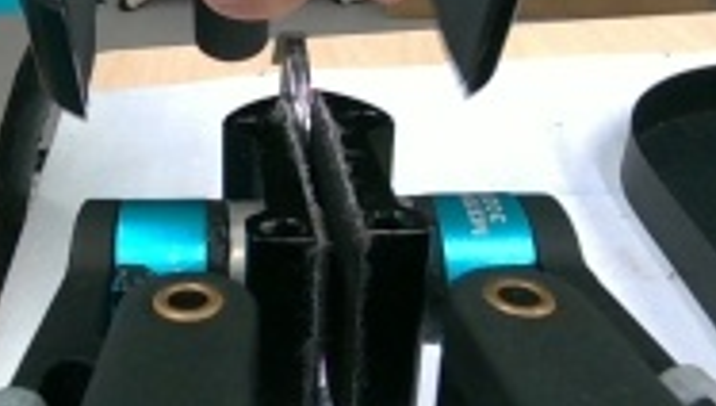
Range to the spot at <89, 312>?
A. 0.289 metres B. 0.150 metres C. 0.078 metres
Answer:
C
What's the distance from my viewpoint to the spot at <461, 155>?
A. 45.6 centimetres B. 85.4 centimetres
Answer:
A
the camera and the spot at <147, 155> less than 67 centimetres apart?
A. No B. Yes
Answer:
B
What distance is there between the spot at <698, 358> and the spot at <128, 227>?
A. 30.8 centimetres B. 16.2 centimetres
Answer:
A
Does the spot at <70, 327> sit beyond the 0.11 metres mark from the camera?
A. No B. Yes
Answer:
A
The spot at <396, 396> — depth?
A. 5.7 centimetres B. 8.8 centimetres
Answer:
B
